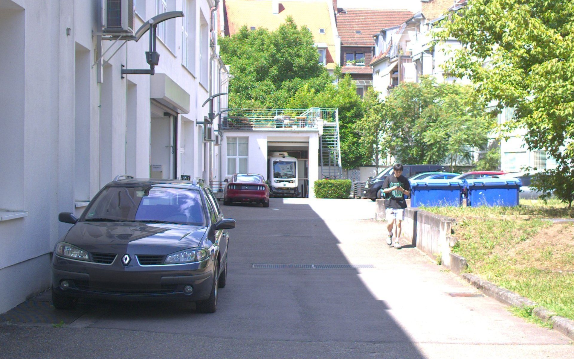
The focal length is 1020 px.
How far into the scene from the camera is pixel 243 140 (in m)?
59.8

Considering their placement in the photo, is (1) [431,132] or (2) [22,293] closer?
(2) [22,293]

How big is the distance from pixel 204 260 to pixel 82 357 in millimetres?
2206

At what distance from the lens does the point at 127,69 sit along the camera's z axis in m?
18.1

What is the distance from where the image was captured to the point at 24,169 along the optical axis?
37.5 ft

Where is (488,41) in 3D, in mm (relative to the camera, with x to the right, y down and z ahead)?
(3832, -2517, 19340)

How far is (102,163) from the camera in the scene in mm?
15631

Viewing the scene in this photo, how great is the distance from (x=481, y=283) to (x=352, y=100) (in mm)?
56274

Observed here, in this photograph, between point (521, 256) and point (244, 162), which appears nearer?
point (521, 256)

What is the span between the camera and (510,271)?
15.3 m

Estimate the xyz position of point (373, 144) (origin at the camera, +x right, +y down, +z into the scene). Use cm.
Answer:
(565, -201, 6552)

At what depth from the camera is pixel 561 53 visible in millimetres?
17421

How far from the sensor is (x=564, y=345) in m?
9.68

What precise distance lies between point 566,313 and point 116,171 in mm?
8989

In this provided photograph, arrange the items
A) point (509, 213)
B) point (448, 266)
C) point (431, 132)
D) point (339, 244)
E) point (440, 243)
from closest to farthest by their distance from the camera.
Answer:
point (448, 266)
point (440, 243)
point (509, 213)
point (339, 244)
point (431, 132)

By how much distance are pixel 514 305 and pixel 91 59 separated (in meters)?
7.17

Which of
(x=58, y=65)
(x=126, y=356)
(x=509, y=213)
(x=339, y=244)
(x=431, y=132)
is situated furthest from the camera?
(x=431, y=132)

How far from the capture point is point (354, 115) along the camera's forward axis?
231 ft

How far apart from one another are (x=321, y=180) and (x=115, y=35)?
143ft

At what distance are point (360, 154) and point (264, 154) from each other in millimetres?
12160

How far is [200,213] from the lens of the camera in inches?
541

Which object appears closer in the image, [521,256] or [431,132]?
[521,256]

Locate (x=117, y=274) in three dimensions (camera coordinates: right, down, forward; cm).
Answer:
(-168, 98, 1026)
